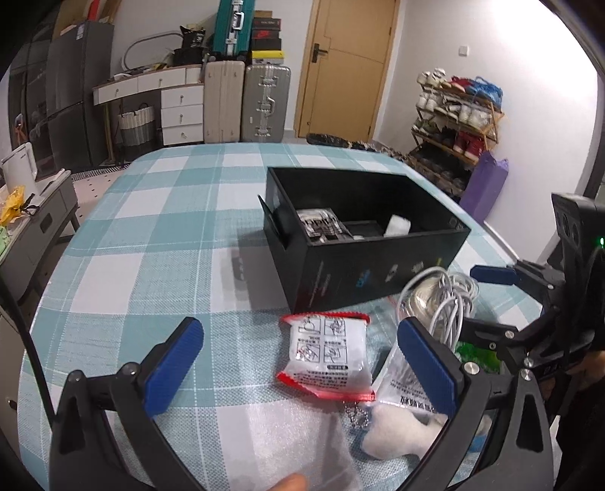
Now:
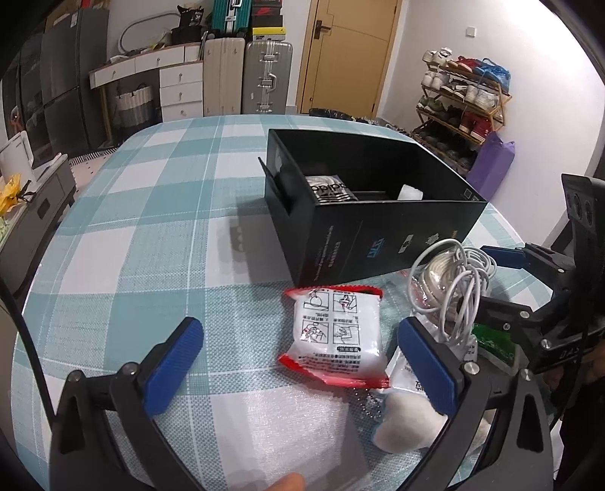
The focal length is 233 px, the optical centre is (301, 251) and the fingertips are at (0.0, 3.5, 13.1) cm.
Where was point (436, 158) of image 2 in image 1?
[427, 188]
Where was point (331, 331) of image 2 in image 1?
[322, 352]
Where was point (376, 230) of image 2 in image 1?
[363, 263]
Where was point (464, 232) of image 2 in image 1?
[449, 259]
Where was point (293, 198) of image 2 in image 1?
[289, 235]
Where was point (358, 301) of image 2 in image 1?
[346, 325]
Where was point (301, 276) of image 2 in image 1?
[297, 304]
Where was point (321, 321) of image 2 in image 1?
[314, 343]
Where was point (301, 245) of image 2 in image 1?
[296, 277]
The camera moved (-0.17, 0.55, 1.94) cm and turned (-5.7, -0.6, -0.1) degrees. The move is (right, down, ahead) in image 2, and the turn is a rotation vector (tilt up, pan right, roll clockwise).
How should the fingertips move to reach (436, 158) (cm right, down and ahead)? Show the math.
In image 1: (427, 188)
Lens distortion: too large to triangulate
Estimated depth ≈ 20.7 cm
Right of the camera ≈ 14.8 cm
Down from the camera ≈ -10.1 cm
From the fingertips = (right, down, depth) − fingertips = (14.8, -10.1, 20.7) − (0.0, 3.5, 13.1) = (14.8, -13.6, 7.6) cm
Is that point where the fingertips would close? no
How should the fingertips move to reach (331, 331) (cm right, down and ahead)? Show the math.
In image 1: (322, 352)
Lens distortion: small
Corrected for the turn = (322, 352) rotated by (5.7, 0.6, 0.1) degrees = (323, 326)
Parallax in x = 323 − 331 = -8 px, too small to triangulate
Estimated depth ≈ 11.6 cm
Right of the camera ≈ 1.6 cm
Down from the camera ≈ 4.2 cm
From the fingertips = (right, down, depth) − fingertips = (1.6, 4.2, 11.6) − (0.0, 3.5, 13.1) = (1.6, 0.7, -1.5) cm
Is that point where the fingertips would close? yes
